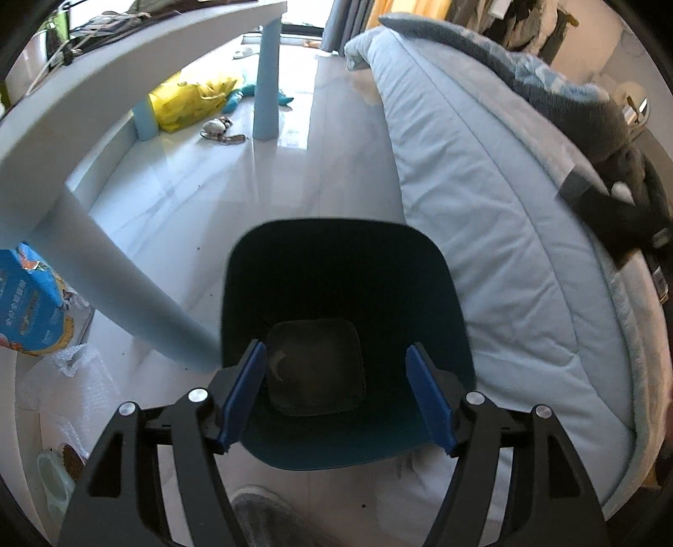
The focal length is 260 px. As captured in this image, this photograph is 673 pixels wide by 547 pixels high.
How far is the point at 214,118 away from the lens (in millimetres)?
711

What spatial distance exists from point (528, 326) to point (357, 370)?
0.33 meters

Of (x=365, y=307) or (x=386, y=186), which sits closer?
(x=365, y=307)

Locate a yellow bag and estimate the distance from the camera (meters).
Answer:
[189, 99], 0.606 meters

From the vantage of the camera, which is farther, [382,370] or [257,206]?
[257,206]

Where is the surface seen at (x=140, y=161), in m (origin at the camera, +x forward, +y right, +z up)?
(0.584, -0.615, 0.373)

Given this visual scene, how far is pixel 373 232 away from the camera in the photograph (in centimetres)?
26.8

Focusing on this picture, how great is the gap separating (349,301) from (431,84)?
0.42 metres

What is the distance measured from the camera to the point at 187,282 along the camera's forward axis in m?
0.47

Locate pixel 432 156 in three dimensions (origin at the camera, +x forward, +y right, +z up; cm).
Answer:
(32.1, 14.0, 17.5)

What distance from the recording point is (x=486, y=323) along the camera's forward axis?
0.673 feet

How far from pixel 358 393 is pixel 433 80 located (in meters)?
0.58

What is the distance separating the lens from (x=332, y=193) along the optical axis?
0.64m

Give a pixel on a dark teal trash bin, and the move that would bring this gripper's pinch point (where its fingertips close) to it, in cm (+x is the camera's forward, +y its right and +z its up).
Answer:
(349,269), offset (20.6, 1.9, 4.7)

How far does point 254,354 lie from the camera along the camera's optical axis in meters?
0.10

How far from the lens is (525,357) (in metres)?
0.16

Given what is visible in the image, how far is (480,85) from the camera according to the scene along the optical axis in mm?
240

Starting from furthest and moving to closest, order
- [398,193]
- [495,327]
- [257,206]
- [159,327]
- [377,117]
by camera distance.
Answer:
[377,117], [398,193], [257,206], [159,327], [495,327]

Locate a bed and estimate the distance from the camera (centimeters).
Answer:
(484, 211), 22.4 centimeters

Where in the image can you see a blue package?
(30, 302)

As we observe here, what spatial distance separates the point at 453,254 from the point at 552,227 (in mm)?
121
